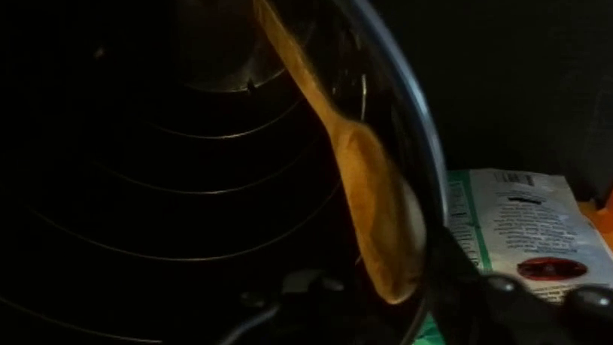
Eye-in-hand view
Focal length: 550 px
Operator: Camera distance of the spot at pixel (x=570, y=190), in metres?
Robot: approx. 0.462 m
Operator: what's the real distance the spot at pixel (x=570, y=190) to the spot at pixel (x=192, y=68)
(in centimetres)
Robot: approx. 32.2 cm
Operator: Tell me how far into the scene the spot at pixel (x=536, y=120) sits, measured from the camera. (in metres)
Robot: approx. 0.451 m
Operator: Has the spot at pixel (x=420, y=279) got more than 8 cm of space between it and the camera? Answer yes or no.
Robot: yes
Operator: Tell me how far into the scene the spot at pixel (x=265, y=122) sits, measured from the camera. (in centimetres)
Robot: approx. 41.3 cm
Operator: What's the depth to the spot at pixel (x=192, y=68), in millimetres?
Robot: approx. 426 mm
